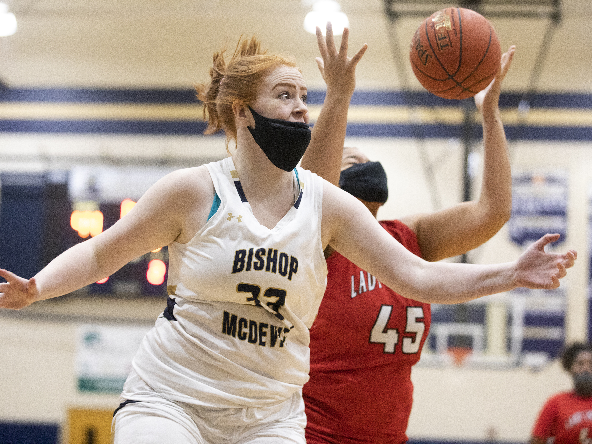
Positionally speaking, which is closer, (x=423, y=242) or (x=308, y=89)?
(x=423, y=242)

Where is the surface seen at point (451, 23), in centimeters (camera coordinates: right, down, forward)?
(74, -94, 560)

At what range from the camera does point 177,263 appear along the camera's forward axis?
375 centimetres

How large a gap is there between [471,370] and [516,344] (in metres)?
0.62

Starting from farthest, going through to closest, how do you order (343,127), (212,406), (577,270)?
1. (577,270)
2. (343,127)
3. (212,406)

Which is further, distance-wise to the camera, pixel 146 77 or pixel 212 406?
pixel 146 77

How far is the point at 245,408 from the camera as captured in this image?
3.52m

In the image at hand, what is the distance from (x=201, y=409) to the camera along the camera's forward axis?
3478mm

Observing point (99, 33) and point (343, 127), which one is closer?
point (343, 127)

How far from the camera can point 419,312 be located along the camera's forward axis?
16.5 ft

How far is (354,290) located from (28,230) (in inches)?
424

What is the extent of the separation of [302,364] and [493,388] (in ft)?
35.8

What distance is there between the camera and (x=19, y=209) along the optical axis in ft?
50.0

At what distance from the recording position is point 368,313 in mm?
4860

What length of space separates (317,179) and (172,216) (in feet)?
1.97

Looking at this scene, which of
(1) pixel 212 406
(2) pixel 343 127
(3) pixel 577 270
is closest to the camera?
(1) pixel 212 406

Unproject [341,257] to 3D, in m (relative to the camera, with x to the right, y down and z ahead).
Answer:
(0.20, 0.15, 5.11)

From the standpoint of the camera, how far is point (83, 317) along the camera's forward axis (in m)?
15.4

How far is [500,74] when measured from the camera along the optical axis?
5440mm

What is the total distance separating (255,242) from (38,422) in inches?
491

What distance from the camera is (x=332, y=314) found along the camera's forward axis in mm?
4879

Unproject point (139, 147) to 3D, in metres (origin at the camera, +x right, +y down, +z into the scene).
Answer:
(-2.14, -1.02, 16.12)

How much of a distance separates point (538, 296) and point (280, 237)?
37.4 feet
